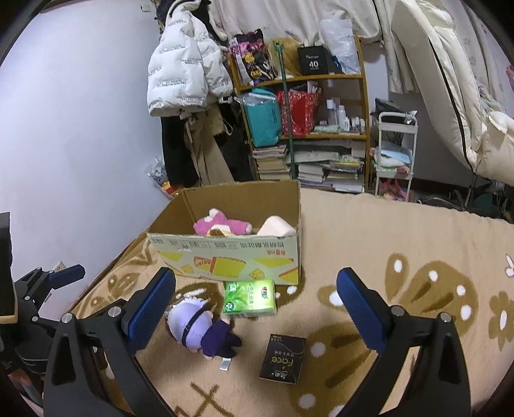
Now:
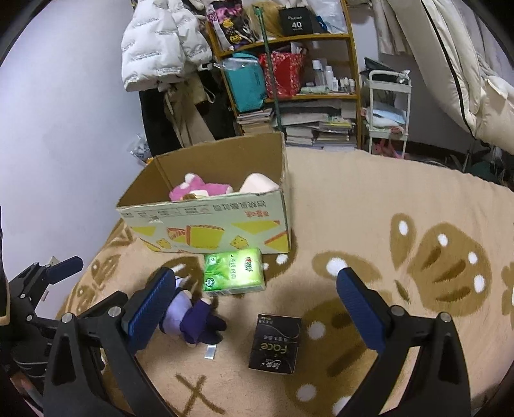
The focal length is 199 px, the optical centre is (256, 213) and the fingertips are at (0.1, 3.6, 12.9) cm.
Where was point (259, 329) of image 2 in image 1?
[271, 345]
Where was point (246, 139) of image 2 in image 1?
[267, 184]
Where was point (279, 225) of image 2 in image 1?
[293, 262]
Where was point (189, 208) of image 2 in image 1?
[219, 243]
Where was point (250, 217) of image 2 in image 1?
[270, 254]
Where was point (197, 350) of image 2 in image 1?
[212, 362]
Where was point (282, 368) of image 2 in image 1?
[288, 378]
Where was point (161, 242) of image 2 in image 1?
[185, 268]
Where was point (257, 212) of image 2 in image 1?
[276, 251]
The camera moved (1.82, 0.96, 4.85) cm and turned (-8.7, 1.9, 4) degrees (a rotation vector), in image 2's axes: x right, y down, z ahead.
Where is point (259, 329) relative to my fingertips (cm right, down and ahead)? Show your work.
In image 1: (271, 345)
Lens distortion: too large to triangulate
Depth ≈ 18.3 cm
Right of the camera ≈ 0.4 cm
Down from the camera ≈ 12.2 cm
From the fingertips = (right, down, depth) − fingertips = (0.4, 12.2, 18.3) − (0.1, 3.6, 12.9) = (0.3, 8.6, 5.4) cm
If I closed now, would that point be between the fingertips? no
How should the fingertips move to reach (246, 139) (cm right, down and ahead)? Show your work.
In image 1: (267, 184)
Lens distortion: too large to triangulate
Depth ≈ 29.6 cm
Right of the camera ≈ -1.5 cm
Down from the camera ≈ -11.6 cm
From the fingertips = (right, down, depth) − fingertips = (-1.5, -11.6, 29.6) − (0.1, 3.6, 12.9) = (-1.6, -15.2, 16.7) cm
If I closed now, would that point be between the fingertips? no
